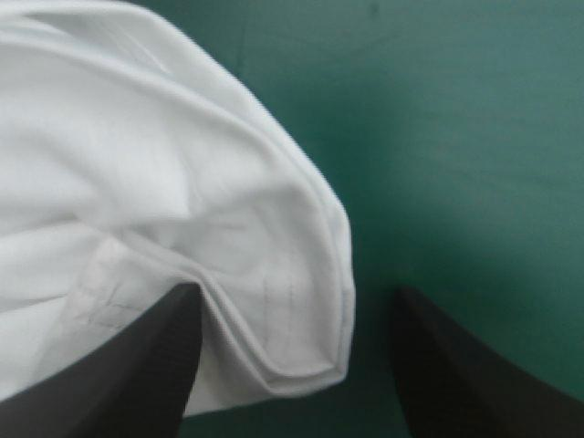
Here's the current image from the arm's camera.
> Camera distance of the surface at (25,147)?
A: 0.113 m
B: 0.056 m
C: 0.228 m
A: 0.113 m
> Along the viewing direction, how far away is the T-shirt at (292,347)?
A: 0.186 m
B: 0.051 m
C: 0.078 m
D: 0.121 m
D: 0.121 m
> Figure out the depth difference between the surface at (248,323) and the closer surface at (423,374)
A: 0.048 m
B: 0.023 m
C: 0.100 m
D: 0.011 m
B: 0.023 m
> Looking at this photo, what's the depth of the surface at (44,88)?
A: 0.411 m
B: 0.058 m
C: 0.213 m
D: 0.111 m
D: 0.111 m
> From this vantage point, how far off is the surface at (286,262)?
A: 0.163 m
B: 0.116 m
B: 0.116 m
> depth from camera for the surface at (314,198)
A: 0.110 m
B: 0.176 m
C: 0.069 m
A: 0.110 m
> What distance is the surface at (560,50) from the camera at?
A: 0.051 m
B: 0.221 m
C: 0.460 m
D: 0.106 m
D: 0.106 m
